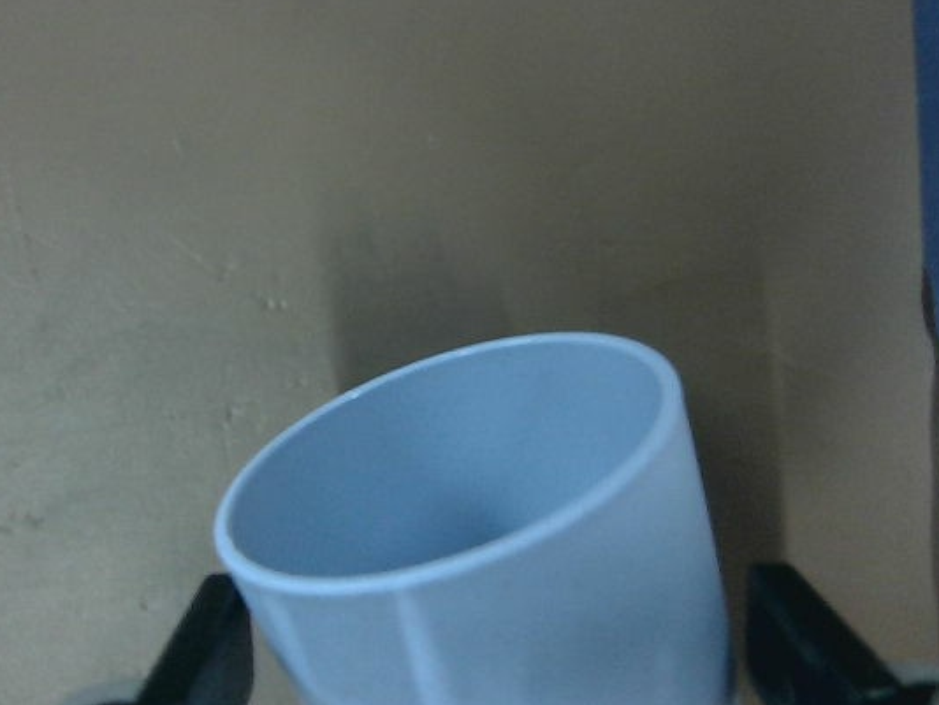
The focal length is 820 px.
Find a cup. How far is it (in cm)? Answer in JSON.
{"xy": [537, 572], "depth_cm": 11.3}
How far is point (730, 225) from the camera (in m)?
0.174
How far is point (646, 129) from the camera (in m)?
0.170
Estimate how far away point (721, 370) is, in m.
0.179
